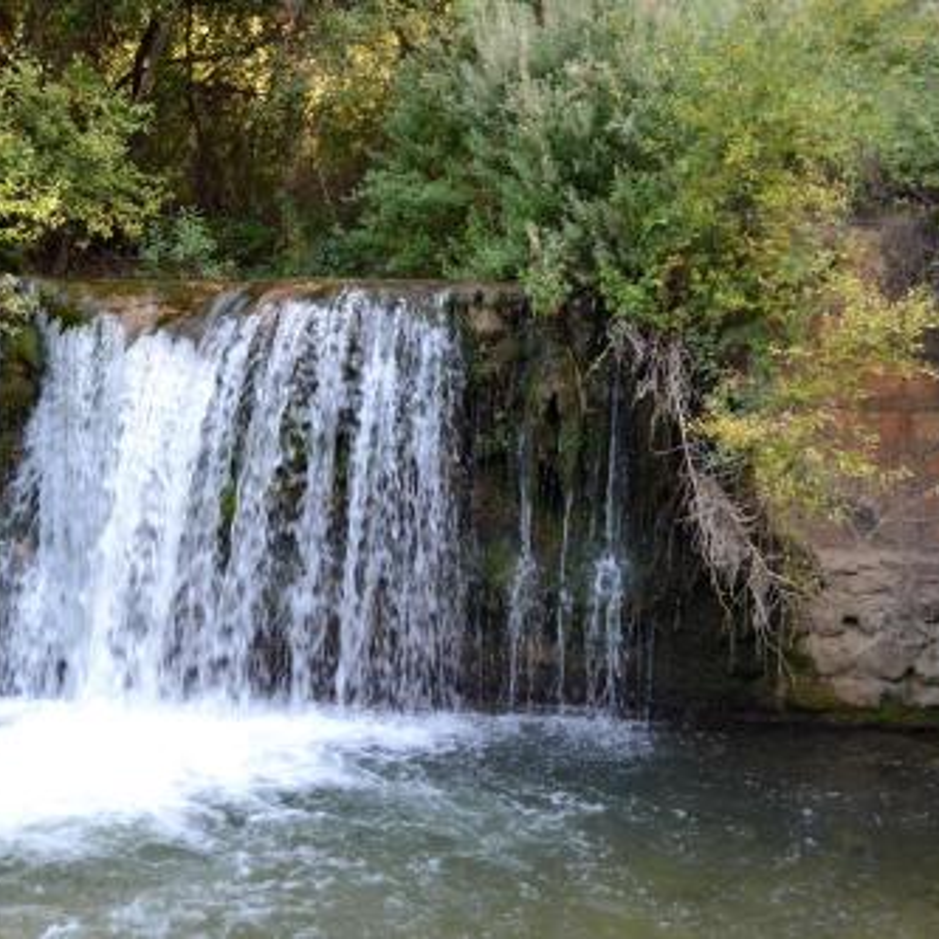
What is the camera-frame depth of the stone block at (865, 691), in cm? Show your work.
Edges: (827, 683), (896, 687)
Real size across the view ≈ 37.5 cm
Size in the image = √((896 - 827)² + (687 - 683)²) = 69 px
Focal length ≈ 1260 px
Depth = focal length · real size / size in the image = 1260 · 37.5 / 69 = 684.8 cm
